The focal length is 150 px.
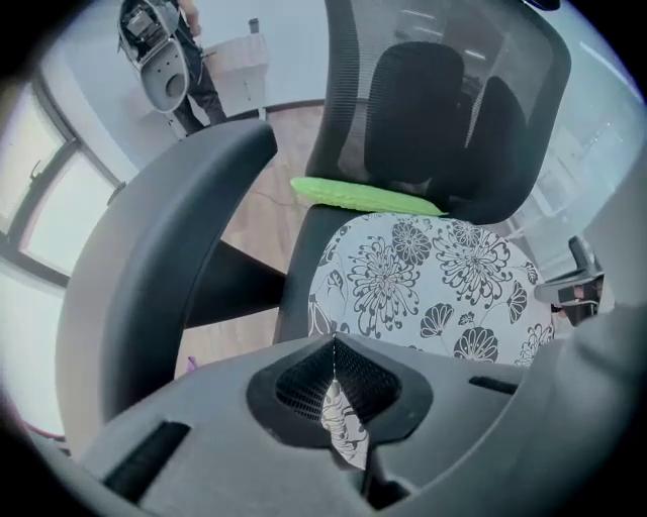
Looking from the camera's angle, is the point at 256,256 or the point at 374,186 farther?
the point at 256,256

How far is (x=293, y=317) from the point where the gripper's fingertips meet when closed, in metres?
0.087

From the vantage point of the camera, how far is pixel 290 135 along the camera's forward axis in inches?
43.88

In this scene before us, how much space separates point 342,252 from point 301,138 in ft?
4.482

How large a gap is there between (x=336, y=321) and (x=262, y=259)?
2.036 ft

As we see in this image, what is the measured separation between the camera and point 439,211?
0.919ft

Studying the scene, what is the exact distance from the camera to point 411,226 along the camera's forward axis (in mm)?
246

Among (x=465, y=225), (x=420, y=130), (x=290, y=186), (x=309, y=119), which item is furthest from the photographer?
(x=309, y=119)

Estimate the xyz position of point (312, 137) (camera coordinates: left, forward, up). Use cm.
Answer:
(13.1, 108.9, 103.2)

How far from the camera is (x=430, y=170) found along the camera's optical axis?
8.37 inches

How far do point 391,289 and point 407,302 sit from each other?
0.030 metres

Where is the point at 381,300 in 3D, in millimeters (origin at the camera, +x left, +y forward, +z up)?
(-69, 190, -53)

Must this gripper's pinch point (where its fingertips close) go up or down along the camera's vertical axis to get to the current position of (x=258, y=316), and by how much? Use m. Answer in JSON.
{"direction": "down", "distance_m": 0.201}

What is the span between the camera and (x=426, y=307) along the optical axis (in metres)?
0.192

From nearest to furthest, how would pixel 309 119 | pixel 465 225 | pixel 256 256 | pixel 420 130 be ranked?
1. pixel 420 130
2. pixel 465 225
3. pixel 256 256
4. pixel 309 119

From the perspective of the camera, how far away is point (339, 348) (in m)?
0.096

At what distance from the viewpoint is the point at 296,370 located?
0.217 ft

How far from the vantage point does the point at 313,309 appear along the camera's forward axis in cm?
17.3

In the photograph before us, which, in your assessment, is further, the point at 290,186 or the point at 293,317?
the point at 290,186

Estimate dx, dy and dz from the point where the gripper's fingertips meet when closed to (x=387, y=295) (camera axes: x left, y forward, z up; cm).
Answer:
(-7.1, 8.4, 0.6)

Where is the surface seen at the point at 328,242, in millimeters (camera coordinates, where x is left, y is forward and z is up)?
(0, 232, 26)

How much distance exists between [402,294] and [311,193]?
0.701ft

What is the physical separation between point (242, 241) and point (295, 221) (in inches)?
11.76

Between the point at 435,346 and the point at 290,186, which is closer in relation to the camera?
the point at 435,346

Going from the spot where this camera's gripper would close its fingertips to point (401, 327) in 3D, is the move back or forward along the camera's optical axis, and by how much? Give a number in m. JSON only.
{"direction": "forward", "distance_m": 0.069}

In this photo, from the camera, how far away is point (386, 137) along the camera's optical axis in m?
0.180

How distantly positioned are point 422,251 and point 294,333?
0.739 feet
